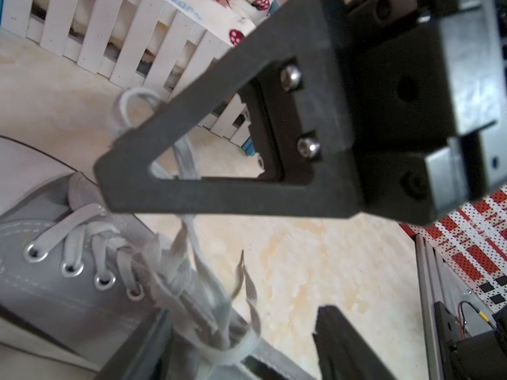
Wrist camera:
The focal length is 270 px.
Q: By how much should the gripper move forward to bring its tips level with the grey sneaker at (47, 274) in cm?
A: Approx. 2.6 centimetres
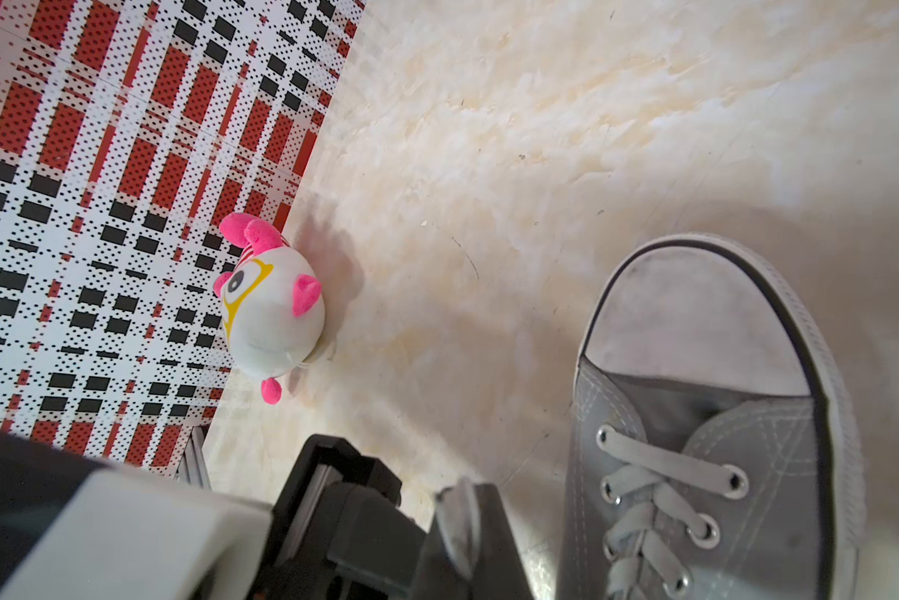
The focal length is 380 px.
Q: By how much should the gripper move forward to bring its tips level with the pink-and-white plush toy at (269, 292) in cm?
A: Approx. 24.5 centimetres
